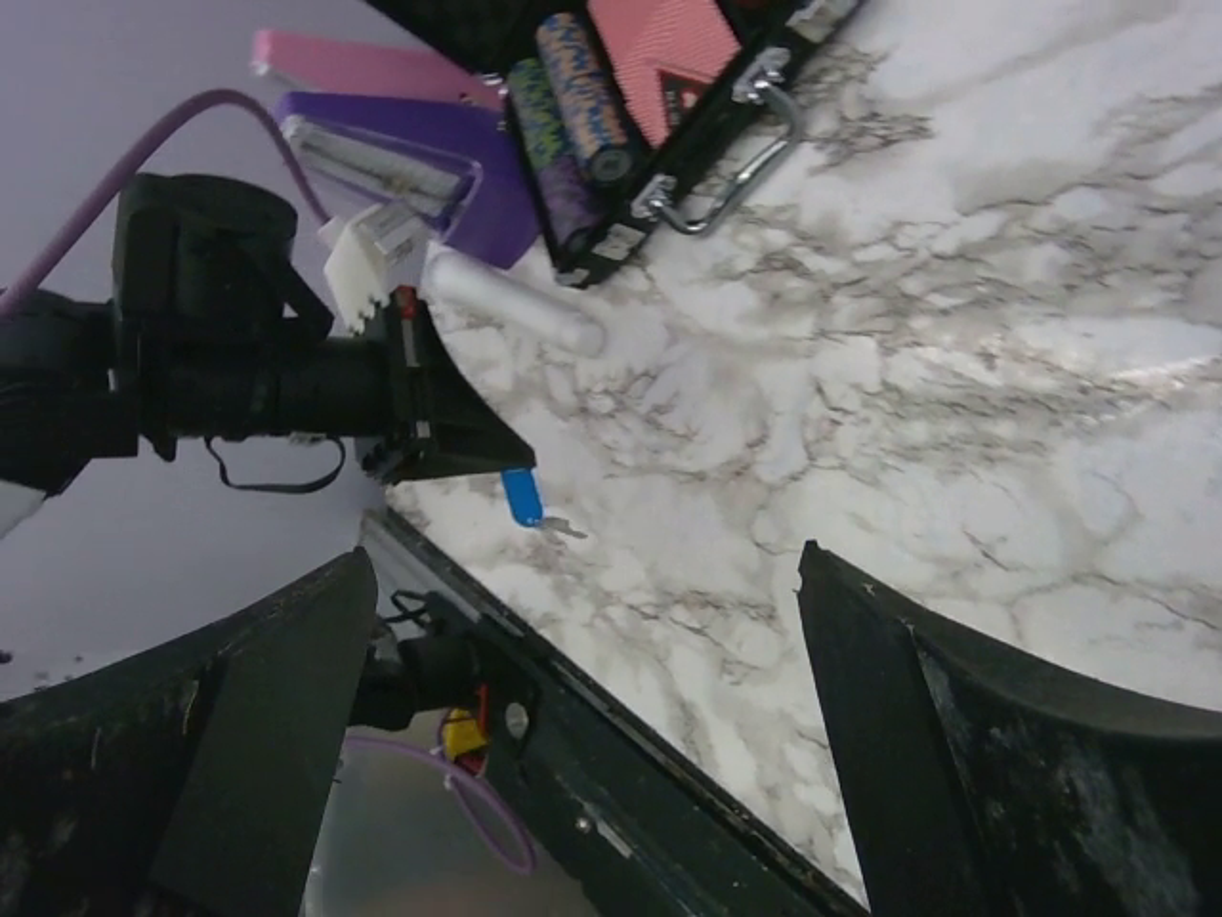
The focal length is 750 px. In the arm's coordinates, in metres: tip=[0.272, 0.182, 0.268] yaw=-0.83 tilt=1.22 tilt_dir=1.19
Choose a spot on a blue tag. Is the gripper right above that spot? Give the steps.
Blue tag: at (520, 482)
Where the gripper would land: (1069, 559)
Gap right in the picture: about -0.278 m
Gap up in the picture: about 0.053 m
Picture right, in the arm's axes = (cos(yaw), sin(yaw)) = (cos(-0.83), sin(-0.83)) = (0.675, -0.738)
Picture up, in the arm's axes = (-sin(yaw), cos(yaw)) = (0.738, 0.675)
Move = gap right * picture right + gap up * picture up = -0.278 * (0.675, -0.738) + 0.053 * (0.738, 0.675) = (-0.149, 0.241) m
Goal = tip + move = (0.272, 0.182) + (-0.149, 0.241) = (0.123, 0.423) m
Length of the move = sqrt((-0.149)^2 + 0.241^2) = 0.283 m
Lined up (within 0.02 m)? 0.283 >= 0.02, so no
